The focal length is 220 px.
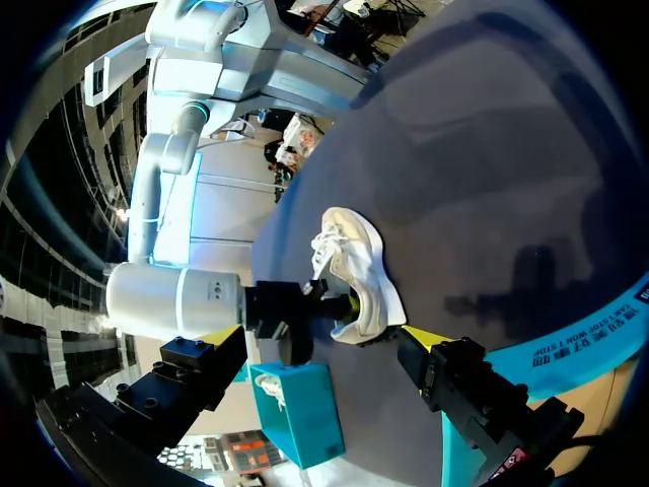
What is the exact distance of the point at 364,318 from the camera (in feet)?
1.00

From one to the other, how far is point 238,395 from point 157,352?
1045 mm

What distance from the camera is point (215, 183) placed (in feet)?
7.84

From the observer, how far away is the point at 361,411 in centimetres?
38.5

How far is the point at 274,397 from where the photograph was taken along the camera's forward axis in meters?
0.69

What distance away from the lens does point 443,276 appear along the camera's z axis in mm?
284

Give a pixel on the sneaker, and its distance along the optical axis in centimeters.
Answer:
[359,266], 34.7 centimeters

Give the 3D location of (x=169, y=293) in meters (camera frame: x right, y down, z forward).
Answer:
(-0.184, 0.054, 0.207)

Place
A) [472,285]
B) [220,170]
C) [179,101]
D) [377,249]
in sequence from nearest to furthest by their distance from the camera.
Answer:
[472,285]
[377,249]
[179,101]
[220,170]

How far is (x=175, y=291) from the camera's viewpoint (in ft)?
0.69

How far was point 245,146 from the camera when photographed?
9.147 feet

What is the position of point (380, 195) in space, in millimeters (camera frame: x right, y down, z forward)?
(116, -106, 406)

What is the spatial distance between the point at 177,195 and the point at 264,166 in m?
1.52

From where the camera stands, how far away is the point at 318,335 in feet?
1.85

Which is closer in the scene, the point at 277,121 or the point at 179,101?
the point at 179,101

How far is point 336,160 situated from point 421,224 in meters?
0.32

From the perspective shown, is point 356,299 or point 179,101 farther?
point 179,101

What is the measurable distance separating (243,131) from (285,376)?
3.26 m
